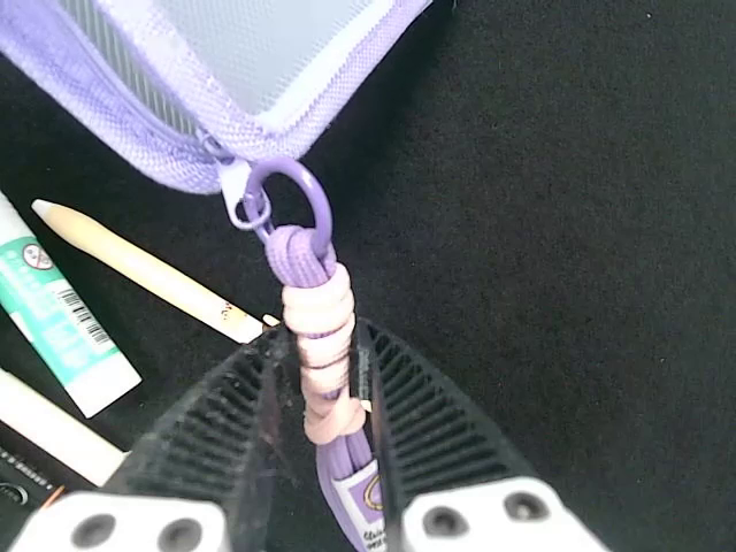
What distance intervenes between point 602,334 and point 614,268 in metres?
0.03

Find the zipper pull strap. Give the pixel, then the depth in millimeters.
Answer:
(314, 311), 126 millimeters

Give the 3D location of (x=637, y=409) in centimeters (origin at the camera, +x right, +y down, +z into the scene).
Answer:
(12.0, 6.1, 23.8)

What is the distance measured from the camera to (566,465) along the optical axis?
225 mm

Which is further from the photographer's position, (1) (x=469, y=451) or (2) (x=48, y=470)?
(2) (x=48, y=470)

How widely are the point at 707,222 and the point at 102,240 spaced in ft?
0.90

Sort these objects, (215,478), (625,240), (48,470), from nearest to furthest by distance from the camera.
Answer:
1. (215,478)
2. (48,470)
3. (625,240)

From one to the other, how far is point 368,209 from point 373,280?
3.0 cm

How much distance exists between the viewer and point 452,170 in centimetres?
22.8

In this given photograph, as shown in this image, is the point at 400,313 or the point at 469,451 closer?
the point at 469,451

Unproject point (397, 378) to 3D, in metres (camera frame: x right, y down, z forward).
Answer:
(0.005, 0.022, 0.113)

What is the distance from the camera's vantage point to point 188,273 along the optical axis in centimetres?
19.4

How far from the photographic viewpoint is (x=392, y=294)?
0.21 meters

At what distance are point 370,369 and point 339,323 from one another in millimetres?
16

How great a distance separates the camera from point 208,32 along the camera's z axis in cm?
20.6

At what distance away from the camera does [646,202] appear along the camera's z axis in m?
0.25

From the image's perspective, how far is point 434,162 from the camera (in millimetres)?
226

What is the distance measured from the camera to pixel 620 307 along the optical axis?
24.3cm
